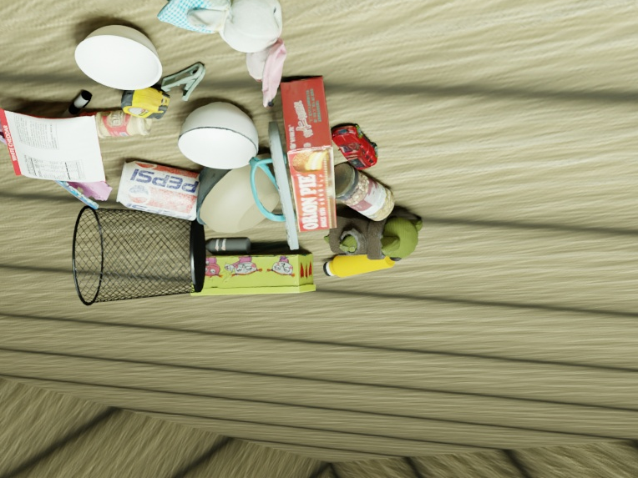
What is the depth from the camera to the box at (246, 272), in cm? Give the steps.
Opposite edges: (191, 293), (313, 290)
Physical span across the view ≈ 23.6 cm
Span in pixels = √((313 − 191)² + (293 − 290)²) = 122 px
Focal length ≈ 770 px
Distance = focal length × physical span ÷ span in pixels = 770 × 23.6 ÷ 122 = 149.0 cm
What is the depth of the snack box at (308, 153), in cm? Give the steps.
Opposite edges: (301, 77), (318, 230)
Physical span across the view ≈ 21.6 cm
Span in pixels = √((318 − 301)² + (230 − 77)²) = 154 px
Distance = focal length × physical span ÷ span in pixels = 770 × 21.6 ÷ 154 = 108.0 cm
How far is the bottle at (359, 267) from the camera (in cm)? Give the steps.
Opposite edges: (323, 265), (394, 265)
Physical span across the view ≈ 13.5 cm
Span in pixels = 394 − 323 = 71 px
Distance = focal length × physical span ÷ span in pixels = 770 × 13.5 ÷ 71 = 146.4 cm
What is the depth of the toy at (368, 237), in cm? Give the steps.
Opposite edges: (329, 232), (418, 238)
Physical span across the view ≈ 14.7 cm
Span in pixels = √((418 − 329)² + (238 − 232)²) = 89 px
Distance = focal length × physical span ÷ span in pixels = 770 × 14.7 ÷ 89 = 127.2 cm
